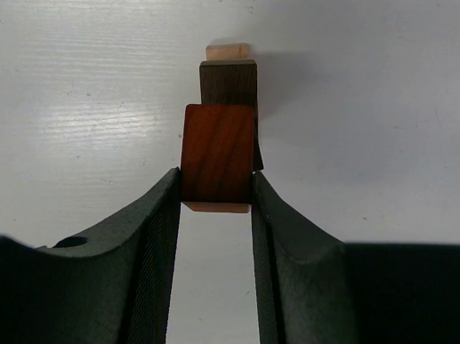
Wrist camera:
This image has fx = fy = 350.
[request] Please report the distance between the fingertips and the reddish-brown block near (218,151). Round it.
[reply] 1 cm
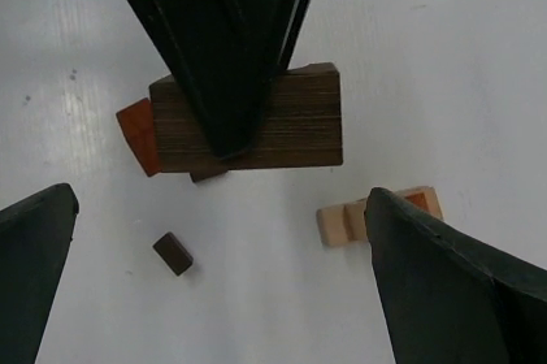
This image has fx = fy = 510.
[request] Please report the distance between the fingertips and the reddish-brown block.
A. 16 cm B. 25 cm
[reply] B
